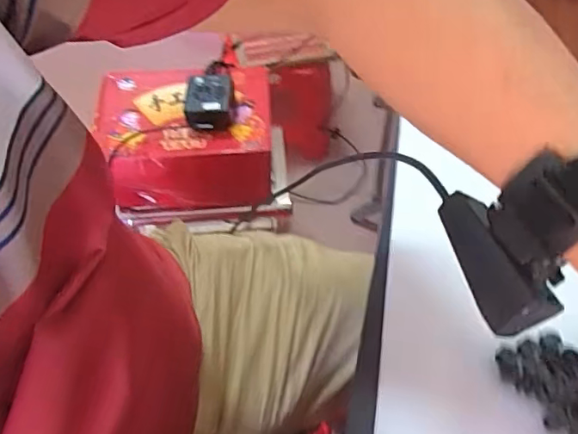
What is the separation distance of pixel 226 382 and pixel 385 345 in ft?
0.598

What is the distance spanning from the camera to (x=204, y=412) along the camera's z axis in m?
0.456

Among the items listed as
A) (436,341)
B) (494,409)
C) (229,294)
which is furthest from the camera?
(229,294)

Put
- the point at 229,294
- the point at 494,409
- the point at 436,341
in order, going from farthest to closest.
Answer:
the point at 229,294 → the point at 436,341 → the point at 494,409

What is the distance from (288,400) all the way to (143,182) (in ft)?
1.639

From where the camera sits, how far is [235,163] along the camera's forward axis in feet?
2.804

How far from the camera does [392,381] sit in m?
0.367

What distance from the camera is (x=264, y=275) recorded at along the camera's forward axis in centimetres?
56.3

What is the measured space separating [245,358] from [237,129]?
0.447m

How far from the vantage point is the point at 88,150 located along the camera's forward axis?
0.315 metres

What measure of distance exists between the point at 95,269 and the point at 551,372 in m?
0.297

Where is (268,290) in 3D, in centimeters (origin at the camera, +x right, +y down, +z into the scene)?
(-2.1, 7.7, 55.9)

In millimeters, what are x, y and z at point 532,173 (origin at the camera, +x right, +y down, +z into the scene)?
(96, -17, 210)

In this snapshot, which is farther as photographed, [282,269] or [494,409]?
[282,269]

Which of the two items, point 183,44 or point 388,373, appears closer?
point 388,373

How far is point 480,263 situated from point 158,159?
67.5 centimetres

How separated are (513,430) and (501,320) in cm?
12.9

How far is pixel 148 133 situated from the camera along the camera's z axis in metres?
0.855

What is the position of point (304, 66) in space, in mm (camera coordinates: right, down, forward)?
(34, -341, 1212)

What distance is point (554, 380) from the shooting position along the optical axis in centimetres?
34.5

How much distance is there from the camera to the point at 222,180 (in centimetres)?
88.9

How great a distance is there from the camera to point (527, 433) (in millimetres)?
333

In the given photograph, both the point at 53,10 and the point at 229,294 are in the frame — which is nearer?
the point at 53,10
